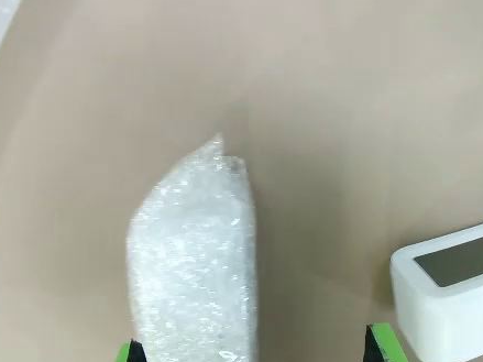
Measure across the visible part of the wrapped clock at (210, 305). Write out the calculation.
True size ≈ 5.8 cm
Edges: (131, 309), (256, 303)
Apparent size = √((256 - 131)² + (309 - 303)²) = 125 px
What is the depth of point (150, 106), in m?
0.220
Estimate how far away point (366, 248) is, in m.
0.241
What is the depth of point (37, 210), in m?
0.241
